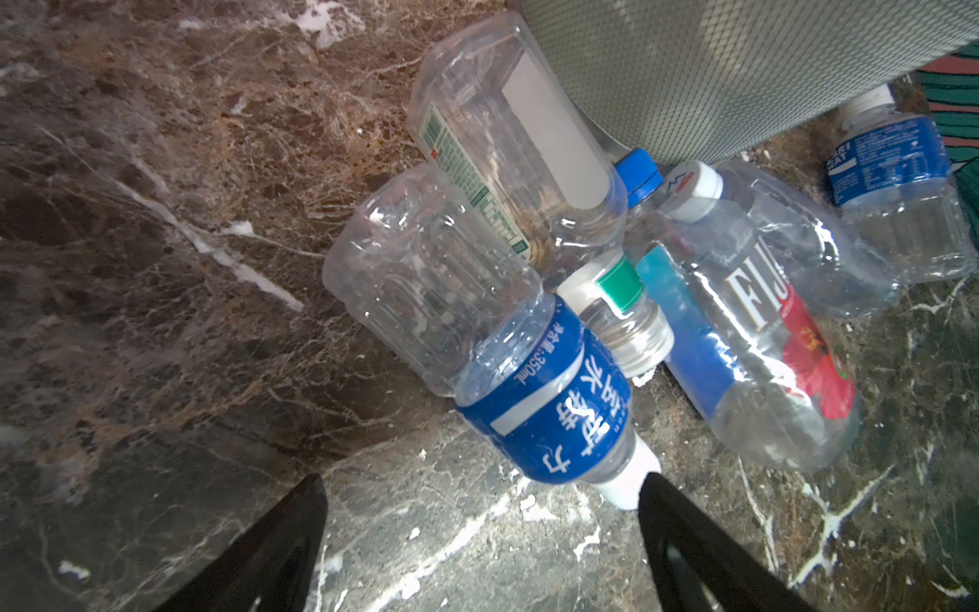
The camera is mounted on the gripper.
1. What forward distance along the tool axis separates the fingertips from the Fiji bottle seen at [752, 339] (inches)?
2.9 inches.
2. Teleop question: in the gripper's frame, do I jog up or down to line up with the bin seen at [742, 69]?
Up.
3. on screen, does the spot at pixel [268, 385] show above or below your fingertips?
Above.
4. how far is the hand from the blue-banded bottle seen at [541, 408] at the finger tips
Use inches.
1.4 inches.
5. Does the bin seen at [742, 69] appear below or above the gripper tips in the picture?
Above.
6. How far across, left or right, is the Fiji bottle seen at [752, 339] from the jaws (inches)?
5.2 inches to the right.
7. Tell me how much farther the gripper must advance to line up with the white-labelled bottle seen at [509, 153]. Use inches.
3.6 inches.
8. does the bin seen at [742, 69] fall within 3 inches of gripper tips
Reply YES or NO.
NO.
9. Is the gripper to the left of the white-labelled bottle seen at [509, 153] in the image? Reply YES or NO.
YES.
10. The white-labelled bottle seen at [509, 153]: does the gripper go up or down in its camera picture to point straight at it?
Up.
